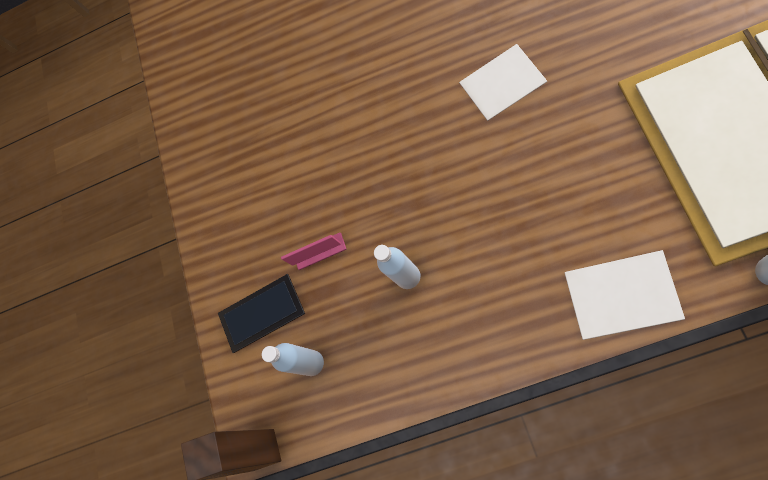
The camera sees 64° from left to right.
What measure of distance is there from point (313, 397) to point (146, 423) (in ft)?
4.12

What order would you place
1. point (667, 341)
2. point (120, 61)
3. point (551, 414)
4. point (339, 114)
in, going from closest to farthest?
point (667, 341), point (339, 114), point (551, 414), point (120, 61)

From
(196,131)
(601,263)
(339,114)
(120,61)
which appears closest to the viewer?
(601,263)

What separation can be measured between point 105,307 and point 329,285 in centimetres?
150.4

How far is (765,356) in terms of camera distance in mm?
1947

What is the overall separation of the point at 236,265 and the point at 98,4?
7.236ft

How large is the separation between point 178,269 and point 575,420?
1.67 meters

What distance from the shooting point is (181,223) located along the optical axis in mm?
1763

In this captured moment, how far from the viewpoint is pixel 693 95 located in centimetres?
144.9

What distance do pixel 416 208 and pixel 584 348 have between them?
527mm

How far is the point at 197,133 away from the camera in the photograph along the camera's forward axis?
1832mm

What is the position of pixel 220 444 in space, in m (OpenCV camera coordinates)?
(-0.336, 0.420, 1.270)

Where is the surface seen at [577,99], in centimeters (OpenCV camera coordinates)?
(48.4, -35.1, 154.7)

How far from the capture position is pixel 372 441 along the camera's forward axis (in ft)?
4.76

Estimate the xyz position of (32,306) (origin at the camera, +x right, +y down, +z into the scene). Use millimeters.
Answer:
(-1565, 296, 2756)

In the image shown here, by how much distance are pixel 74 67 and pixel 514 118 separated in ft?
8.06

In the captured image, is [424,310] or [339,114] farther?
[339,114]

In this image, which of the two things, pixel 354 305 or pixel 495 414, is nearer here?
pixel 354 305

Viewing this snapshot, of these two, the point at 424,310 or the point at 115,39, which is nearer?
the point at 424,310

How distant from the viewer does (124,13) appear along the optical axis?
308.2 centimetres

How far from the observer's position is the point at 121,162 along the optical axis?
283.7 centimetres

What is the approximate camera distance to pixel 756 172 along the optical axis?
4.485 feet

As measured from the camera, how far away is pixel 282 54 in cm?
182.6
